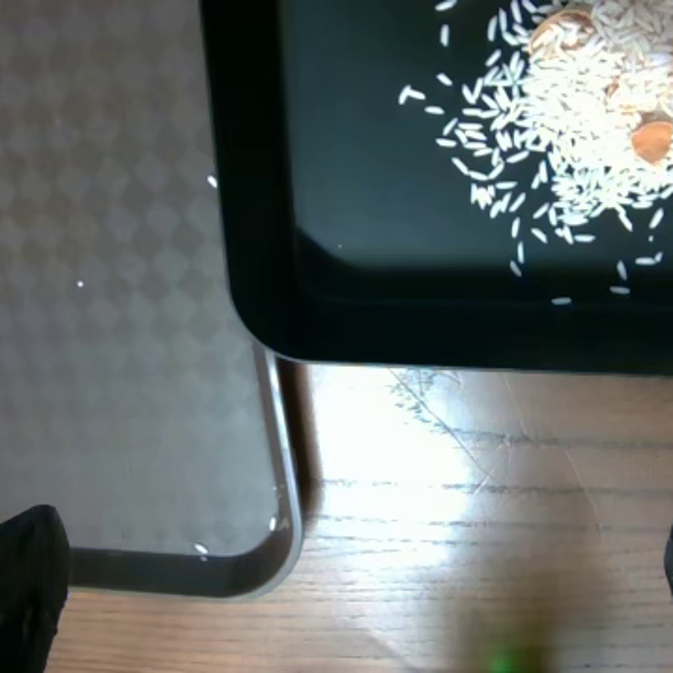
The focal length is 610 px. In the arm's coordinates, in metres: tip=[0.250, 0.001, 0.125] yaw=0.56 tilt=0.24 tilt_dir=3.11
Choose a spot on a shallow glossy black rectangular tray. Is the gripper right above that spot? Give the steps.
Shallow glossy black rectangular tray: pixel (380, 281)
Where the gripper would land: (427, 336)
Error right in the image ~ -0.019 m
Error up in the image ~ 0.014 m
Image right, in the arm's axes = (cos(yaw), sin(yaw)) = (cos(0.56), sin(0.56)) = (0.847, 0.531)
Image up, in the arm's axes = (-sin(yaw), cos(yaw)) = (-0.531, 0.847)
Move = error right * image right + error up * image up = -0.019 * (0.847, 0.531) + 0.014 * (-0.531, 0.847) = (-0.024, 0.002) m
Goal = tip + move = (0.250, 0.001) + (-0.024, 0.002) = (0.226, 0.003) m
Length of the move = sqrt((-0.024)**2 + 0.002**2) = 0.024 m
Lined up (within 0.02 m)? 0.024 >= 0.02, so no
